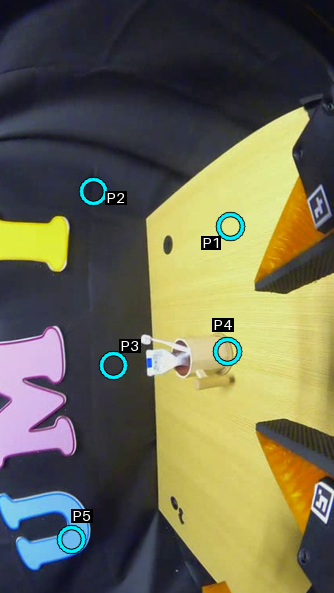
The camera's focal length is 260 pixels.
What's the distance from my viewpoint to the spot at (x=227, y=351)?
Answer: Around 49.6 cm
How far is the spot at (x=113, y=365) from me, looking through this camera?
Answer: Around 70.5 cm
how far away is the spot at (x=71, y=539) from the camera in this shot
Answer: Around 46.8 cm
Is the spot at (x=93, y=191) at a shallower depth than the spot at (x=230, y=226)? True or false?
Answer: False
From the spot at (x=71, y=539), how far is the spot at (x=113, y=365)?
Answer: Around 61.6 cm
